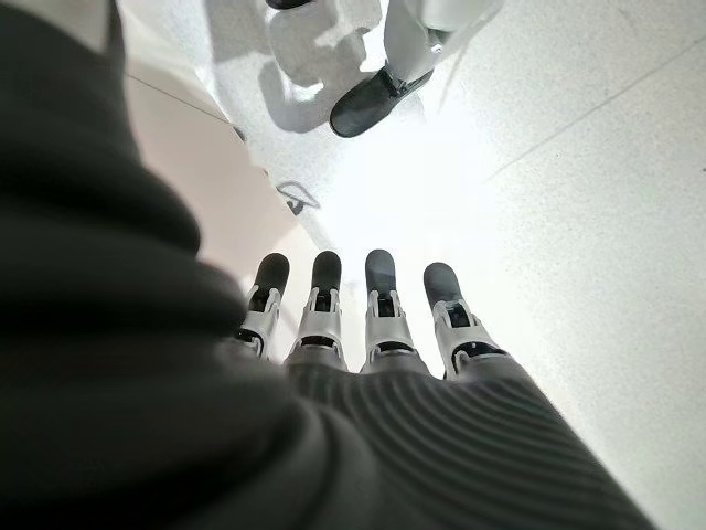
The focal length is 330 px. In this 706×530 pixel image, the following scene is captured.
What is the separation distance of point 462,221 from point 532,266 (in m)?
0.149

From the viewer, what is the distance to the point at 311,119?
53.7cm

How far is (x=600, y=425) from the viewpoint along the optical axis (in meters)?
0.624

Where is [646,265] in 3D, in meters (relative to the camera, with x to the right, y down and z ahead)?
(0.565, -0.004, 0.566)

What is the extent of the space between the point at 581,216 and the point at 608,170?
82mm

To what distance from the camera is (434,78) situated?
51.7 centimetres

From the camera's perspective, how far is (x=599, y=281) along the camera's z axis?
1.889 feet

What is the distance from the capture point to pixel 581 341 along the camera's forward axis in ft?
1.960

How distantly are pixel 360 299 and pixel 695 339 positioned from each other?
62.7 cm

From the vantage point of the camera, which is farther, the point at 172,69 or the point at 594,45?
the point at 594,45

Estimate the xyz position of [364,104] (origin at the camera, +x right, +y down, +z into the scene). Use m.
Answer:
(0.061, -0.247, 0.496)

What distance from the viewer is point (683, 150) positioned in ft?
1.706

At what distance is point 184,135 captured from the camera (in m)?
0.326

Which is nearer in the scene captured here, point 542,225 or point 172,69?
point 172,69

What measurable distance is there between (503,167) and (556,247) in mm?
171

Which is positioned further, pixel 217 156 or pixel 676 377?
pixel 676 377

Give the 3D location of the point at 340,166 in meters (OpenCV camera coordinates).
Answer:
(0.027, -0.172, 0.552)

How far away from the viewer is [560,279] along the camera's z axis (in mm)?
579

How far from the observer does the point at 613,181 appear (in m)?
0.538

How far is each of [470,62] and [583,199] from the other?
0.293 meters

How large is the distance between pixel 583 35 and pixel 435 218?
34.7 centimetres
